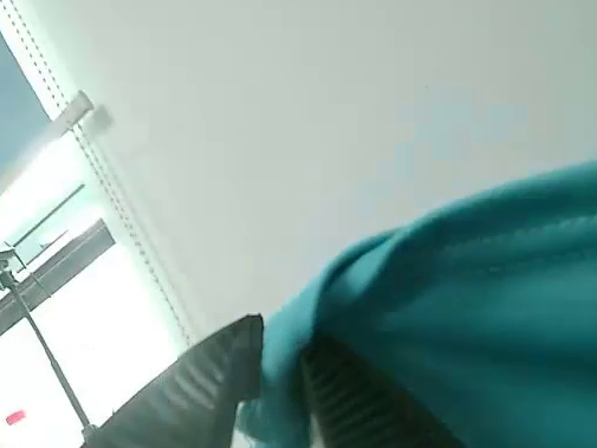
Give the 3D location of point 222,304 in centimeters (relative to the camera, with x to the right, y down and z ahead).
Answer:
(-8.9, 9.5, 62.7)

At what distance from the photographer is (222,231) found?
0.608 meters

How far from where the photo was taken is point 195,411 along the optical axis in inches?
3.74

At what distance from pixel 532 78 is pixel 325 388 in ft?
1.389

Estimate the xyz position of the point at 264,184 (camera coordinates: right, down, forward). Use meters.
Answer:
(-0.037, -0.042, 0.574)

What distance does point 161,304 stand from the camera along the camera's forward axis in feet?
2.151

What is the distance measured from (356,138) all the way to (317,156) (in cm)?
4.4

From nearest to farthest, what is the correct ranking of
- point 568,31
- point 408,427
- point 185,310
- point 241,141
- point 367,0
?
point 408,427, point 568,31, point 367,0, point 241,141, point 185,310

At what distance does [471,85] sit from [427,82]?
0.125 feet

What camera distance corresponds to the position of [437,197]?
0.494 metres

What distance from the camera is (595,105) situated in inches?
17.08

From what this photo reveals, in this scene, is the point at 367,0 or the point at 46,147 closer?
the point at 367,0

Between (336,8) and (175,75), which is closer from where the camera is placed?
(336,8)

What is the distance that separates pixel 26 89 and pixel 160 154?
269 mm

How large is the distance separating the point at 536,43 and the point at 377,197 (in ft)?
0.614

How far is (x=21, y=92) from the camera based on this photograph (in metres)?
0.753

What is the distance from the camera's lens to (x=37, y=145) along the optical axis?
0.687m

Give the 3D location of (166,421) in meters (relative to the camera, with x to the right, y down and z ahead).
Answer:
(-0.023, 0.034, 0.093)

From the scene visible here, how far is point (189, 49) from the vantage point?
0.594 m

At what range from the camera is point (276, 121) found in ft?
1.836

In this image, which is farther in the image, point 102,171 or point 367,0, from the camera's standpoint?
point 102,171

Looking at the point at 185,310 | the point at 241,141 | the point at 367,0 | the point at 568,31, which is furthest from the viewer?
the point at 185,310

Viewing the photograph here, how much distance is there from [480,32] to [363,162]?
151 mm
